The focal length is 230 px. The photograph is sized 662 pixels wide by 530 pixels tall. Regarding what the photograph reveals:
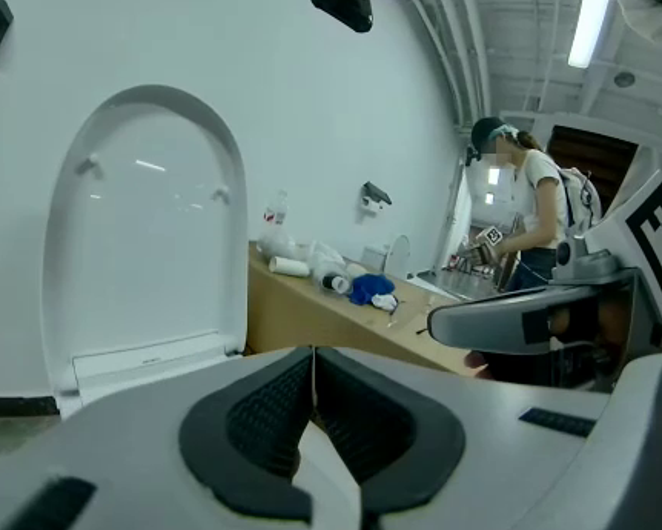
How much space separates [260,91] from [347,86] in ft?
1.737

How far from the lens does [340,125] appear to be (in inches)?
38.93

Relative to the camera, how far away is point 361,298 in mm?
554

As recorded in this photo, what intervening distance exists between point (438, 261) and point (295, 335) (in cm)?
400.4

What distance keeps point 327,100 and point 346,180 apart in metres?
0.412

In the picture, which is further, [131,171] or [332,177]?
[332,177]

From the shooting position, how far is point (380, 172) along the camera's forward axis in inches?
56.34

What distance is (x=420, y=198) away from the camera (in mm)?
2257

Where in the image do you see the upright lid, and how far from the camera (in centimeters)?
(148, 245), 34.1 centimeters

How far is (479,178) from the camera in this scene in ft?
13.401

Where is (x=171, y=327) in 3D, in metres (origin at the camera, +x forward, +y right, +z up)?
(0.403, -0.314, -0.134)

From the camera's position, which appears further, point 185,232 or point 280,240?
point 280,240

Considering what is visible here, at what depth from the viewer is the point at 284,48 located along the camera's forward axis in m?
0.624

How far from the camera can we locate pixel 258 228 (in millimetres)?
828

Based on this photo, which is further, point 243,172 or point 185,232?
point 243,172

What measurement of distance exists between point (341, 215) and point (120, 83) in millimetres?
1077

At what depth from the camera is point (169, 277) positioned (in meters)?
0.386

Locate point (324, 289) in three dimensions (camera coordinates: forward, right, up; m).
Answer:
(0.569, -0.015, -0.060)
